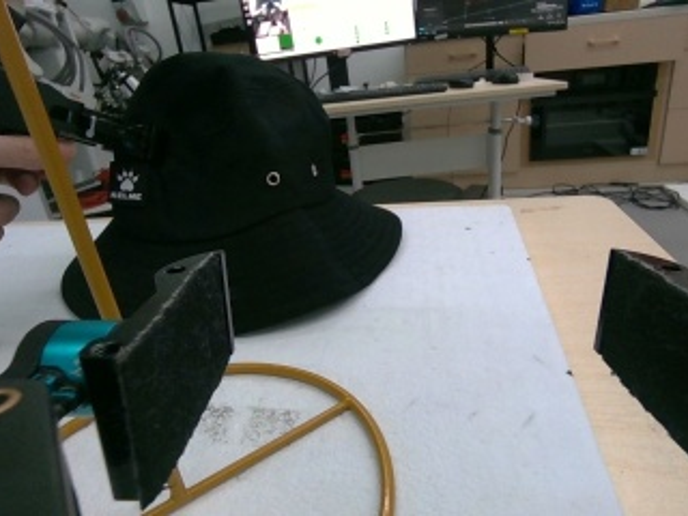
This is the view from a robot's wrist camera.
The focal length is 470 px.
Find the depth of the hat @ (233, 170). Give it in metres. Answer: 0.318 metres
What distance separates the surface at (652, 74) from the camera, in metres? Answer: 2.283 metres
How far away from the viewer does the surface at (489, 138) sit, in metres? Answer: 1.916 metres
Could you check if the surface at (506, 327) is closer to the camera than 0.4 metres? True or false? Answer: True
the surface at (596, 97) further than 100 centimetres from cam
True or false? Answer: True
